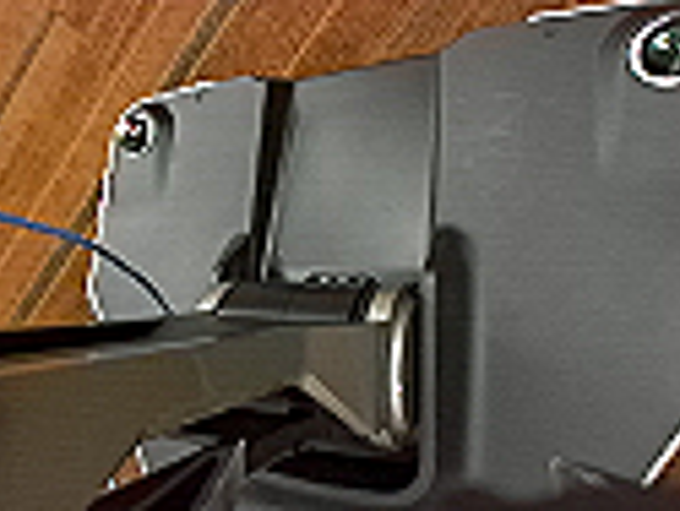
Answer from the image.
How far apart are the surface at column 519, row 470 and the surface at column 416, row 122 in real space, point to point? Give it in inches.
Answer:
12.9 in
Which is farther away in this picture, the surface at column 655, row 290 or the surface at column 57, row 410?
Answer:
the surface at column 655, row 290
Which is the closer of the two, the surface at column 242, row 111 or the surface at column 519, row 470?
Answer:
the surface at column 519, row 470
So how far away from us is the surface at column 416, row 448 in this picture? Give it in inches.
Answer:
16.7 in
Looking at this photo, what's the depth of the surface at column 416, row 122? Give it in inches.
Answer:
19.6 in
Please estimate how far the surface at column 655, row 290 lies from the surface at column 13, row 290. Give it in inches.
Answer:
43.0 in
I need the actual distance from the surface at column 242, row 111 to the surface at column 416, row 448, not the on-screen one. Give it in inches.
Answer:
15.2 in
